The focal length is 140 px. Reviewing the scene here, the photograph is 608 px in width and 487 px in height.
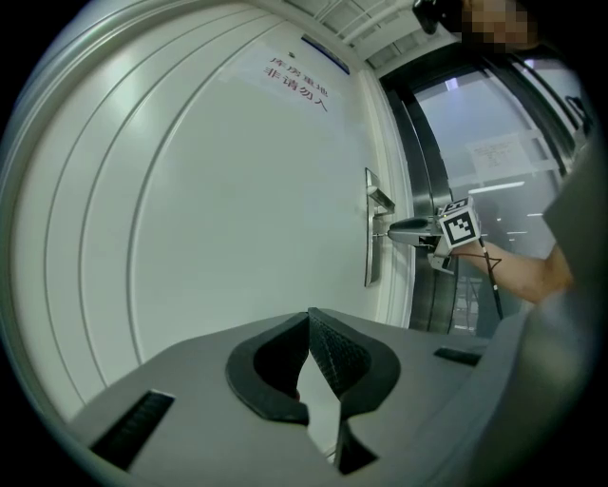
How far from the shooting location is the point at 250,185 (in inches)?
7.46

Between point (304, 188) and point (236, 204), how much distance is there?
123 millimetres

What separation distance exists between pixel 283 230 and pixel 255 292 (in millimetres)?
100

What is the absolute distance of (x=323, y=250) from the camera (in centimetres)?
26.4

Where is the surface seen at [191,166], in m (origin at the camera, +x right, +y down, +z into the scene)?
(-0.148, -0.098, 0.142)

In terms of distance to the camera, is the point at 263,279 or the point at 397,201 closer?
the point at 263,279

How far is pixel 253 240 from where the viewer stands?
7.46 inches

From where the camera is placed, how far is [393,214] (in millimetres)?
408

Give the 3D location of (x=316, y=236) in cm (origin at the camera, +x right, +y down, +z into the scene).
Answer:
(1.8, -1.2, 25.6)

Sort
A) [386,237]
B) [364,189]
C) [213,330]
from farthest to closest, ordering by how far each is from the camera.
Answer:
[386,237], [364,189], [213,330]

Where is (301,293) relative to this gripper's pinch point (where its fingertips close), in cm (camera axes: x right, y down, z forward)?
(-1.7, 3.1, 12.1)

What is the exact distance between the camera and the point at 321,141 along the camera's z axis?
28.0 cm

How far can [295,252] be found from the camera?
22.9cm

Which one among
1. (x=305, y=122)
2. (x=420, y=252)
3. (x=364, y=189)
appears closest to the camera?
(x=305, y=122)

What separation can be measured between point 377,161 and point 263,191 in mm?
450

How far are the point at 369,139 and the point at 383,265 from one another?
44.0 centimetres

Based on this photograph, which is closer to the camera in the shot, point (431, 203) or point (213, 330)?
point (213, 330)

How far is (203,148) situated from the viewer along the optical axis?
0.491 ft

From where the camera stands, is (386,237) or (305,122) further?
(386,237)

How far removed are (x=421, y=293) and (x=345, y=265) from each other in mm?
515

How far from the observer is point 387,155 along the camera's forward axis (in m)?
0.43

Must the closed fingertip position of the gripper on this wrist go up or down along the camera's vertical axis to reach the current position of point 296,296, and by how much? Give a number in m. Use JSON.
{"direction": "down", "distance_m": 0.034}

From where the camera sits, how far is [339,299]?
0.28 meters

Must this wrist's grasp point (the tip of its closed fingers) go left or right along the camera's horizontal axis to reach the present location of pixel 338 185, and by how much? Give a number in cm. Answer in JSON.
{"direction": "right", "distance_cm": 6.3}

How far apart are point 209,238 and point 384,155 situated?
0.57 m

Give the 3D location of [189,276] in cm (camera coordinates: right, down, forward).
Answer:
(-13.9, 4.0, 14.0)

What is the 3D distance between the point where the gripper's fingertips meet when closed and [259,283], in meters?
0.11
